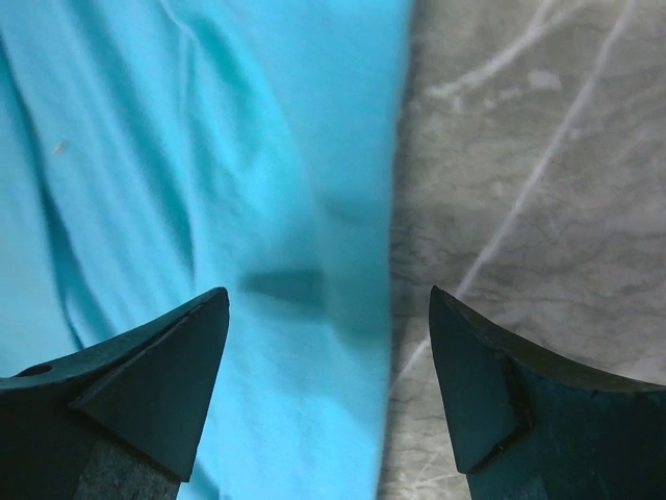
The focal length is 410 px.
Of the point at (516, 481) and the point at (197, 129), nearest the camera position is the point at (516, 481).
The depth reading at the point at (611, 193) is 0.125 m.
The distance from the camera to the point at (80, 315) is 0.193 m.
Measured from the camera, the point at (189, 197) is 0.153 m away.
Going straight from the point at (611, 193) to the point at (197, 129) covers 0.137 m.
